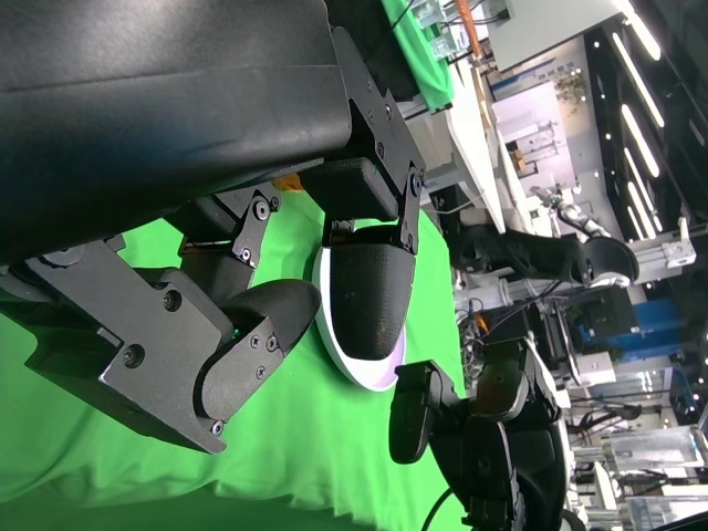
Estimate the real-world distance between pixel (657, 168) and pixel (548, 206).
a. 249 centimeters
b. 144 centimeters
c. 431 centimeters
a.
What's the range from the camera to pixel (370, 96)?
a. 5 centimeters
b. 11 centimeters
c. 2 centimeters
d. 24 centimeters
b.
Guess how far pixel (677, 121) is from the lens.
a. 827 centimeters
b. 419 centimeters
b.
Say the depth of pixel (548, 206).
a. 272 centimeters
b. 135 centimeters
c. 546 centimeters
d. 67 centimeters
a.
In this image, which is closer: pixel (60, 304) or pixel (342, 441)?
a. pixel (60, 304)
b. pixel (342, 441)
a.
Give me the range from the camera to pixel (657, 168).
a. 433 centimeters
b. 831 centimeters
a.
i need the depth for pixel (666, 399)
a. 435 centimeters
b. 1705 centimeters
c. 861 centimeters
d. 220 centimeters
a.
